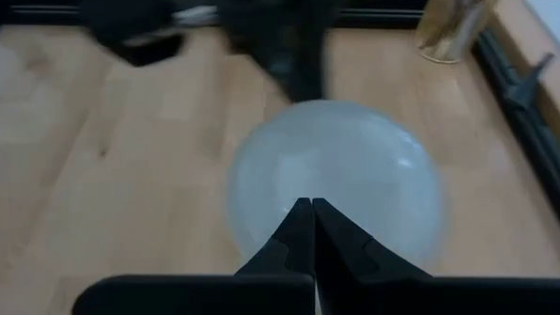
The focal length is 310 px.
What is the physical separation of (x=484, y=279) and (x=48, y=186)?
1.225 feet

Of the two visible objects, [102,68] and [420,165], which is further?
[102,68]

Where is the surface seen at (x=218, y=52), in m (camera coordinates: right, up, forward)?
(-0.083, 0.142, 0.414)

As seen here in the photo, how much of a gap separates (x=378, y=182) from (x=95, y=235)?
0.27 m

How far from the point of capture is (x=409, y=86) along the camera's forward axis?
1.254ft

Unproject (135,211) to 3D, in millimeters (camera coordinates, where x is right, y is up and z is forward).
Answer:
(-138, -51, 293)

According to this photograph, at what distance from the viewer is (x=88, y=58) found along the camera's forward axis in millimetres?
407

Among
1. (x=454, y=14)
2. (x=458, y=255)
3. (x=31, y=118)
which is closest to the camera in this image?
(x=458, y=255)

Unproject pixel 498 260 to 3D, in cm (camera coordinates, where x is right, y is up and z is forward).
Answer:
(19.5, -9.2, 26.9)

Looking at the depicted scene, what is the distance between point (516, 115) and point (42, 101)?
55.6cm

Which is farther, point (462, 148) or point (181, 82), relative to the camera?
point (181, 82)

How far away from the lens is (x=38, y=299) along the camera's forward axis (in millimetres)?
251

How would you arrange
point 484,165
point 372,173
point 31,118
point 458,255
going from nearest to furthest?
point 372,173
point 458,255
point 484,165
point 31,118

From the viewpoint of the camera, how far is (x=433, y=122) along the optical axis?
1.151 ft

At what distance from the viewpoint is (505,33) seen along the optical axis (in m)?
0.41

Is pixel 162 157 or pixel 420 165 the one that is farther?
pixel 162 157

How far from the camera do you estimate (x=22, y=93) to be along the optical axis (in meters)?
0.37

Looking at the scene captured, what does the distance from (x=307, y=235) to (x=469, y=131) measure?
344mm

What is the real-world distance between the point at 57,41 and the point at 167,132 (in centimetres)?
24.2

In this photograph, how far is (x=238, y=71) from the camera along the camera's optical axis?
1.293 ft

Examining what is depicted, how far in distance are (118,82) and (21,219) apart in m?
0.19

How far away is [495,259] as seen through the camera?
0.27 m

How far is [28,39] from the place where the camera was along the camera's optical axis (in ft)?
1.40
